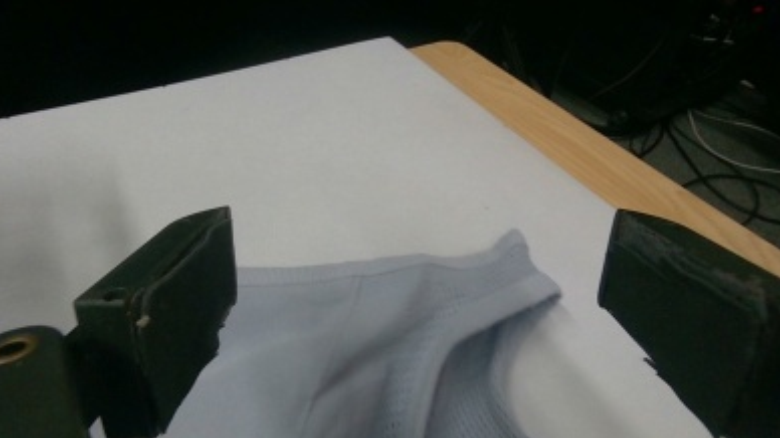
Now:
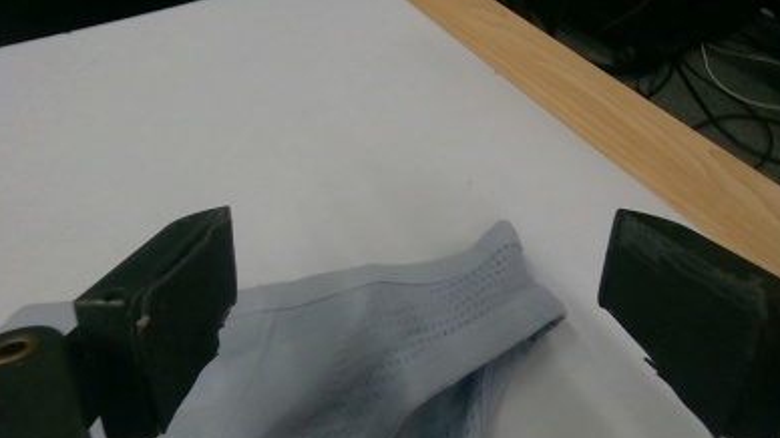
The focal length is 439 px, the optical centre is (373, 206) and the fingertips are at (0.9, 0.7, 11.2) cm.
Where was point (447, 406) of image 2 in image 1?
[476, 358]
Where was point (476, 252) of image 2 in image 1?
[495, 250]
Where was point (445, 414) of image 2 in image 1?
[474, 364]
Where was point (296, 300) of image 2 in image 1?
[371, 272]
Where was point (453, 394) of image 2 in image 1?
[481, 349]
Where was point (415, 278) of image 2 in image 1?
[451, 264]
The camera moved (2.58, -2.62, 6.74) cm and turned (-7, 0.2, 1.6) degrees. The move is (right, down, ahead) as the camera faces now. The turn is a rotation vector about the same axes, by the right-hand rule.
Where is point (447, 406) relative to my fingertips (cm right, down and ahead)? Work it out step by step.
Same point in image 1: (476, 358)
Lens distortion: small
With the camera's turn undone = (476, 358) rotated by (7, -0.2, -1.6) degrees = (474, 297)
Disparity in y = 297 − 406 = -109 px
Pixels from centre = 297 − 206 = 91 px
Depth = (focal length × move down − pixels from centre × move ahead) ÷ disparity = (439 × (-2.62) − 91 × 6.74) ÷ (-109) = (-1150.18 − 613.34) ÷ (-109) = -1763.52 ÷ (-109) = 16.2 cm
Right of the camera = (x − centre x) × depth ÷ focal length = (447 − 373) × 16.2 ÷ 439 = 2.7 cm
Down from the camera = (y − centre y) × depth ÷ focal length = (406 − 206) × 16.2 ÷ 439 = 7.4 cm
From the fingertips = (right, down, depth) − fingertips = (2.7, 7.4, 16.2) − (0.9, 0.7, 11.2) = (1.8, 6.7, 5.0) cm
Would closing now pinch that exact spot? no
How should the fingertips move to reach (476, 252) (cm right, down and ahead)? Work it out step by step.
Same point in image 1: (495, 250)
Lens distortion: small
With the camera's turn undone = (495, 250) rotated by (7, -0.2, -1.6) degrees = (493, 193)
Disparity in y = 193 − 252 = -59 px
Pixels from centre = 193 − 206 = -13 px
Depth = (focal length × move down − pixels from centre × move ahead) ÷ disparity = (439 × (-2.62) − (-13) × 6.74) ÷ (-59) = (-1150.18 − (-87.62)) ÷ (-59) = -1062.56 ÷ (-59) = 18.0 cm
Right of the camera = (x − centre x) × depth ÷ focal length = (476 − 373) × 18.0 ÷ 439 = 4.2 cm
Down from the camera = (y − centre y) × depth ÷ focal length = (252 − 206) × 18.0 ÷ 439 = 1.9 cm
From the fingertips = (right, down, depth) − fingertips = (4.2, 1.9, 18.0) − (0.9, 0.7, 11.2) = (3.3, 1.2, 6.8) cm
Would closing now pinch that exact spot? no
